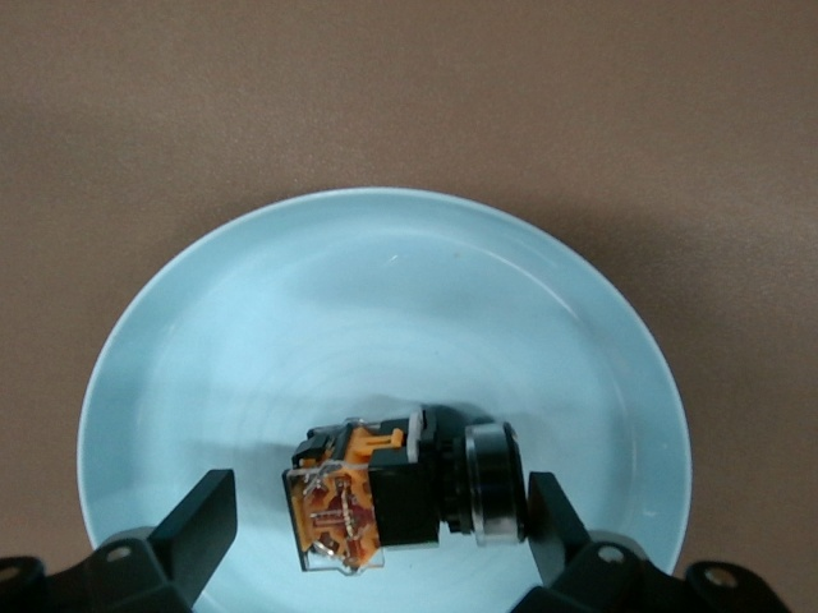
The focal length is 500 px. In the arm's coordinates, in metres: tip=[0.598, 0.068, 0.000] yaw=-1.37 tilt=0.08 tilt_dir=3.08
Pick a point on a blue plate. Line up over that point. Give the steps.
Blue plate: at (384, 256)
Going straight down, the gripper lands at: (382, 499)
Gap right in the picture: about 0.003 m
Gap up in the picture: about 0.080 m
Picture right, in the arm's axes = (cos(yaw), sin(yaw)) = (cos(-1.37), sin(-1.37)) = (0.199, -0.980)
Picture up, in the arm's axes = (-sin(yaw), cos(yaw)) = (0.980, 0.199)
Move = gap right * picture right + gap up * picture up = 0.003 * (0.199, -0.980) + 0.080 * (0.980, 0.199) = (0.079, 0.013) m
New position = tip + move = (0.598, 0.068) + (0.079, 0.013) = (0.677, 0.081) m
Distance to move = sqrt(0.079^2 + 0.013^2) = 0.080 m
Lined up already (within 0.02 m)? 0.080 >= 0.02, so no
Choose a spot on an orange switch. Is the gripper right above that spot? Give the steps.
Orange switch: at (403, 493)
Going straight down, the gripper lands at: (382, 499)
Gap right in the picture: about 0.008 m
Gap up in the picture: about 0.016 m
Picture right, in the arm's axes = (cos(yaw), sin(yaw)) = (cos(-1.37), sin(-1.37)) = (0.199, -0.980)
Picture up, in the arm's axes = (-sin(yaw), cos(yaw)) = (0.980, 0.199)
Move = gap right * picture right + gap up * picture up = 0.008 * (0.199, -0.980) + 0.016 * (0.980, 0.199) = (0.017, -0.005) m
New position = tip + move = (0.598, 0.068) + (0.017, -0.005) = (0.615, 0.063) m
Distance to move = sqrt(0.017^2 + (-0.005)^2) = 0.018 m
Lined up (within 0.02 m)? 0.018 < 0.02, so yes
